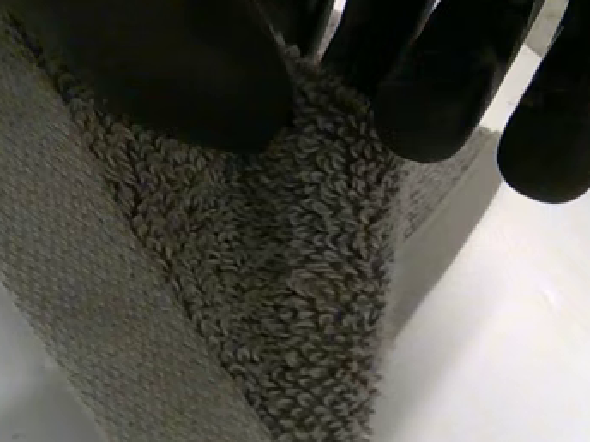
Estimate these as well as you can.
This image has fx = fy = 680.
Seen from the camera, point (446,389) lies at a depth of 21 centimeters.
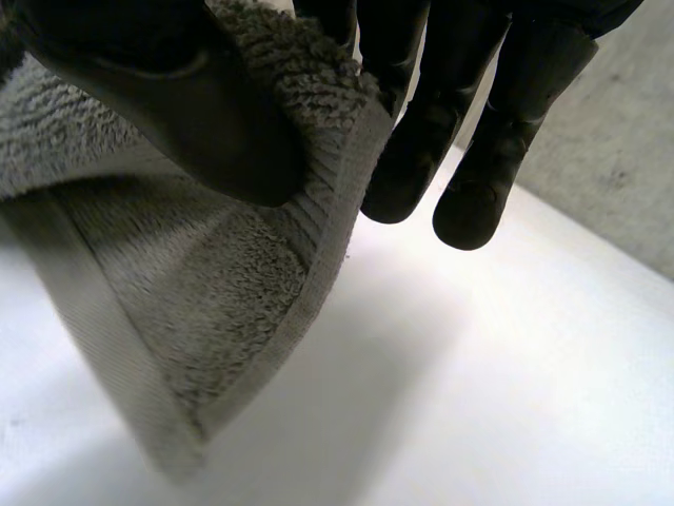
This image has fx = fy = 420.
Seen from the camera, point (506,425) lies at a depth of 24 centimeters.
